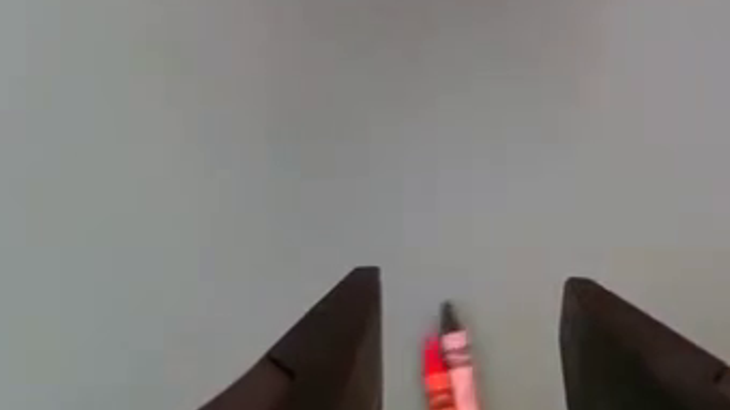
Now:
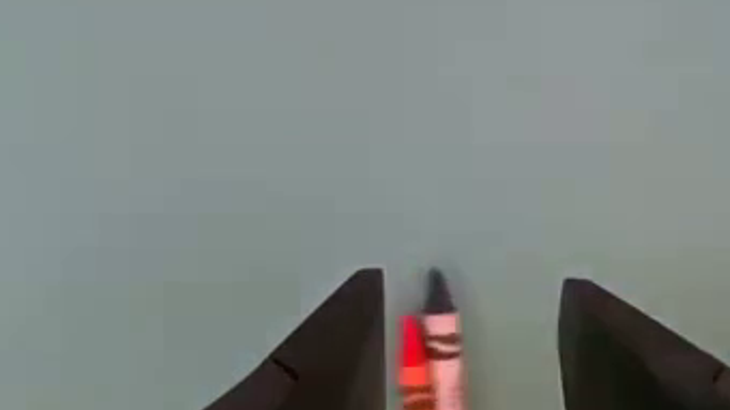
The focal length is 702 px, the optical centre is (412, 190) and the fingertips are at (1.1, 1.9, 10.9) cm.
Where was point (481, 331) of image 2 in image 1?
[487, 344]
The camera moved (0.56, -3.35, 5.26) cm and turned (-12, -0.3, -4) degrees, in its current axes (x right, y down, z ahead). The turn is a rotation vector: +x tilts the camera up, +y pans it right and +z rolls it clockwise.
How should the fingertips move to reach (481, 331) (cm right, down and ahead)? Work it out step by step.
Same point in image 1: (487, 344)
Lens distortion: small
Corrected for the turn = (487, 344) rotated by (12, 0.3, 4) degrees = (483, 200)
Parallax in y = 200 - 331 = -131 px
Pixels from centre = 200 - 190 = 10 px
Depth = (focal length · move down - pixels from centre · move ahead) / parallax = (702 · (-3.35) - 10 · 5.26) / (-131) = (-2351.7 - 52.6) / (-131) = -2404.3 / (-131) = 18.4 cm
Right of the camera = (x - centre x) · depth / focal length = (481 - 412) · 18.4 / 702 = 1.8 cm
Down from the camera = (y - centre y) · depth / focal length = (331 - 190) · 18.4 / 702 = 3.7 cm
Offset = (right, down, depth) - fingertips = (1.8, 3.7, 18.4) - (1.1, 1.9, 10.9) = (0.7, 1.8, 7.5) cm
Would the fingertips close on that exact spot? no
